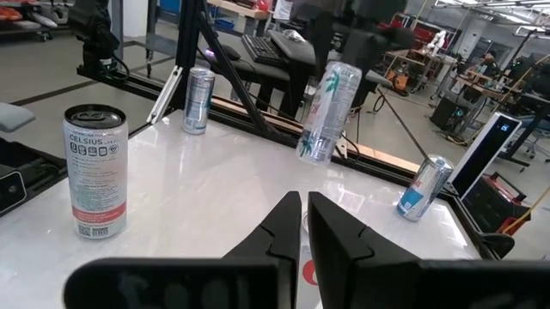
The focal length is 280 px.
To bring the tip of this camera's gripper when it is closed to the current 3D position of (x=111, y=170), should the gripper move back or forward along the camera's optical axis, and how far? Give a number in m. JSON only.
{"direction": "forward", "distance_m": 0.187}

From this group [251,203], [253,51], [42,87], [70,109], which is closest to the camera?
[70,109]

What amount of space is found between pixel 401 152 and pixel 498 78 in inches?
83.61

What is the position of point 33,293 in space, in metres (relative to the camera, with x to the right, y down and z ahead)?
(-0.243, 0.137, 0.274)

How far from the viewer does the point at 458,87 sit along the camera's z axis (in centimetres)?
443.6

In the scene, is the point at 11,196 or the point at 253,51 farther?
the point at 253,51

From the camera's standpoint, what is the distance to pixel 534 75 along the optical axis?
11.643ft

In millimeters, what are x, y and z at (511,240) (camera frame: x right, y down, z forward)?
(464, 168, 549)

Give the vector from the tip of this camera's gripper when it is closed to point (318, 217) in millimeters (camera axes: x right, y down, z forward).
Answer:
(1, 0, -25)

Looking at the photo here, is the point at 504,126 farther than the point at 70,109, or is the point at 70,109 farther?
the point at 504,126

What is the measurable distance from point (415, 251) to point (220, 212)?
1.159 ft

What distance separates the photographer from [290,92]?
1.109 m

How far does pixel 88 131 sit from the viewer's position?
10.40 inches

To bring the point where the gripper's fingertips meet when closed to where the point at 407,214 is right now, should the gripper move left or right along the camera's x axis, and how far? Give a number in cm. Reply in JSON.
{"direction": "right", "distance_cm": 25.5}

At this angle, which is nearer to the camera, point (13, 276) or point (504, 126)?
point (13, 276)

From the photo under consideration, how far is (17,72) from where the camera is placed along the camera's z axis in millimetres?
2275

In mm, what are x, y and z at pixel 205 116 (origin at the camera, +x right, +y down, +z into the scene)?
(-161, -88, 615)

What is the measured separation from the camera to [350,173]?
67.5 centimetres

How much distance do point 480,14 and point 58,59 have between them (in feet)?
18.186

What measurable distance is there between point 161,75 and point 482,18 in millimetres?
4664

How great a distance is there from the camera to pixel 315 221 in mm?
86

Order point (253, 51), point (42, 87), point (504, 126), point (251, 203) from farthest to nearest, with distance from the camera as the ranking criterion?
point (42, 87)
point (504, 126)
point (253, 51)
point (251, 203)

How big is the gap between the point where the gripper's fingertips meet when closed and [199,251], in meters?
0.306

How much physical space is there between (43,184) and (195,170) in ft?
0.715

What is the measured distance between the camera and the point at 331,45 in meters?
0.405

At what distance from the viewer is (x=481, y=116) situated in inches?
166.48

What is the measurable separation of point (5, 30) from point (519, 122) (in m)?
4.354
